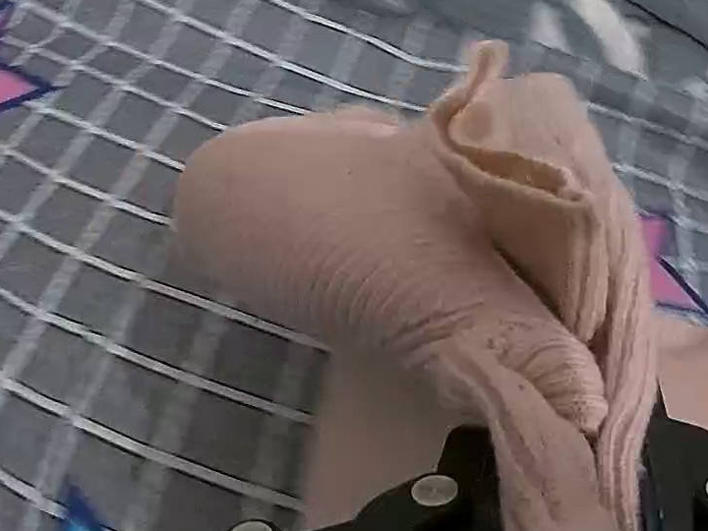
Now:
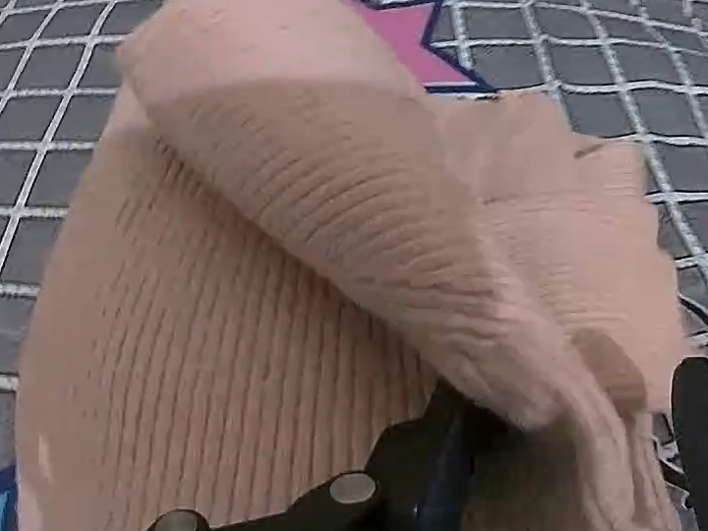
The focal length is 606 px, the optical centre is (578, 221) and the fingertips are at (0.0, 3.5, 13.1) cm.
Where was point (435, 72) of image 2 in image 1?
[666, 288]
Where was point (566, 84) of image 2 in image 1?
out of view
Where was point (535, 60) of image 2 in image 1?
out of view
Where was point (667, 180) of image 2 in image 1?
out of view
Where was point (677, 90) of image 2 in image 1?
out of view
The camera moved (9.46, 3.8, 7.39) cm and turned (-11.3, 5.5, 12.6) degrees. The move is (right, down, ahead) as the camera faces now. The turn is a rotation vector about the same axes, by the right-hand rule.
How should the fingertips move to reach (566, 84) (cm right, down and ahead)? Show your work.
Match in image 1: out of view, so can't triangulate
Depth ~ 31.6 cm
Right of the camera ~ -0.6 cm
Down from the camera ~ -7.3 cm
Offset = (right, down, depth) - fingertips = (-0.6, -7.3, 31.6) - (0.0, 3.5, 13.1) = (-0.6, -10.8, 18.5) cm
Between the fingers? no
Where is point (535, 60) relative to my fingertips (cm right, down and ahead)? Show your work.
Match in image 1: out of view, so can't triangulate
Depth ~ 32.2 cm
Right of the camera ~ -2.3 cm
Down from the camera ~ -8.8 cm
Offset = (right, down, depth) - fingertips = (-2.3, -8.8, 32.2) - (0.0, 3.5, 13.1) = (-2.3, -12.3, 19.1) cm
Between the fingers? no
